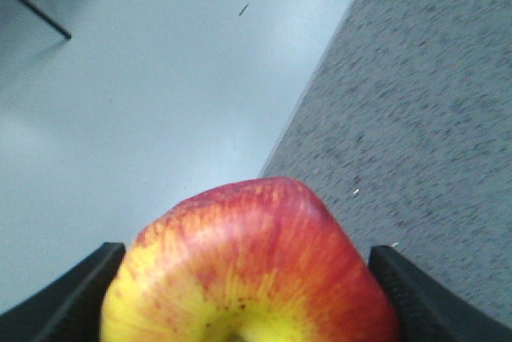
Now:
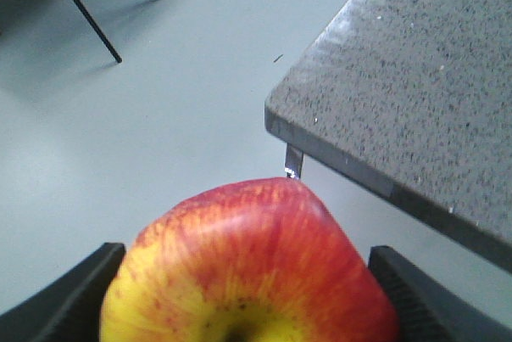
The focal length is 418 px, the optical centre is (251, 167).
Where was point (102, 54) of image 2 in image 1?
[47, 33]
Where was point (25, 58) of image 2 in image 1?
out of view
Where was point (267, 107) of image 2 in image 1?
hidden
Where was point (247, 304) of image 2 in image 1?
moved
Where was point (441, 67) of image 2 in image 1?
hidden
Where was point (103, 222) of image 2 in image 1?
[90, 222]
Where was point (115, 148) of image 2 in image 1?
[86, 141]
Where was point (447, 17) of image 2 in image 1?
[389, 166]
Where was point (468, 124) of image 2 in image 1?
hidden
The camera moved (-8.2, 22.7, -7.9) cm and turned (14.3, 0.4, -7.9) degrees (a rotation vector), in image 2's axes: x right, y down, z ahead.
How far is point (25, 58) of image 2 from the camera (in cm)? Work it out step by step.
In image 1: out of view, so can't triangulate
Depth by eye: about 150.7 cm
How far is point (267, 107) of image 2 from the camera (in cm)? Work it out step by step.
In image 1: hidden, so can't triangulate
Depth by eye: about 34.0 cm
